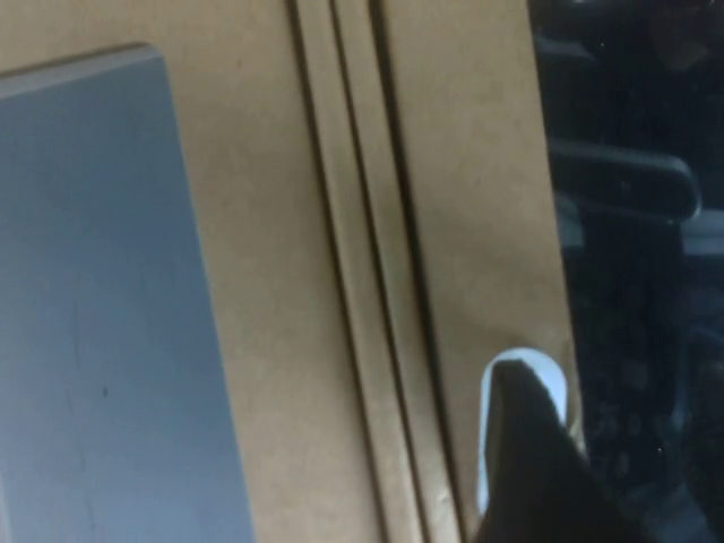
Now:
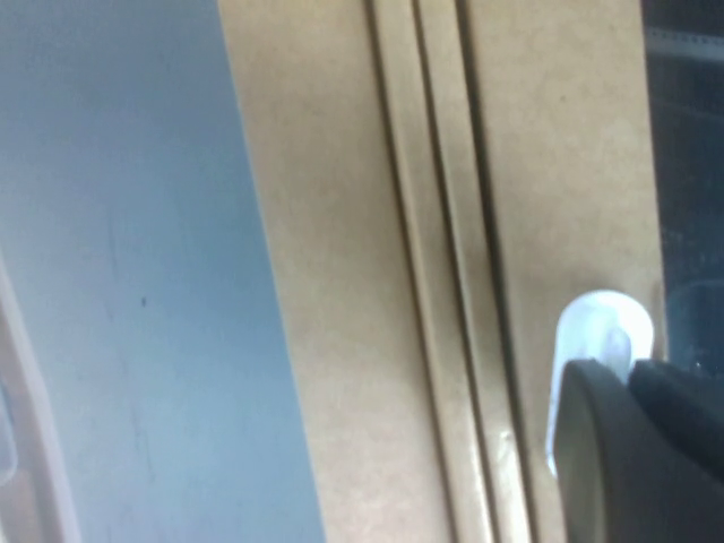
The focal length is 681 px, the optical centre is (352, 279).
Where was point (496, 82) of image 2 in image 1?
[424, 182]
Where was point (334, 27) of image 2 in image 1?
[280, 134]
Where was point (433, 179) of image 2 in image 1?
[371, 267]
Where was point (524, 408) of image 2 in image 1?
[461, 485]
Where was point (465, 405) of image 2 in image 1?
[405, 483]
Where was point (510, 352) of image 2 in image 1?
[446, 430]
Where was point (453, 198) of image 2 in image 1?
[389, 285]
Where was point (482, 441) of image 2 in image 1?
[422, 519]
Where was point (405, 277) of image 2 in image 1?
[346, 359]
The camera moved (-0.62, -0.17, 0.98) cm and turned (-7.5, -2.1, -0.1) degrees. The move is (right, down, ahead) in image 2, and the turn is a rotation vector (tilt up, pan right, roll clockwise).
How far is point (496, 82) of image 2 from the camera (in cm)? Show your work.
In image 1: (424, 182)
Lens distortion: small
With the camera's turn undone = (424, 182) rotated by (7.5, 2.1, 0.1) degrees = (452, 88)
Disparity in x = 452 - 496 = -44 px
Pixels from centre = 452 - 352 = 100 px
Depth = (focal length · move right - pixels from centre · move ahead) / disparity = (681 · (-0.62) - 100 · 0.98) / (-44) = (-422.22 - 98) / (-44) = -520.22 / (-44) = 11.8 cm
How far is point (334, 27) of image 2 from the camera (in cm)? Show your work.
In image 1: (280, 134)
Lens distortion: small
With the camera's turn undone = (280, 134) rotated by (7.5, 2.1, 0.1) degrees = (303, 38)
Disparity in x = 303 - 334 = -31 px
Pixels from centre = 303 - 352 = -49 px
Depth = (focal length · move right - pixels from centre · move ahead) / disparity = (681 · (-0.62) - (-49) · 0.98) / (-31) = (-422.22 - (-48.02)) / (-31) = -374.2 / (-31) = 12.1 cm
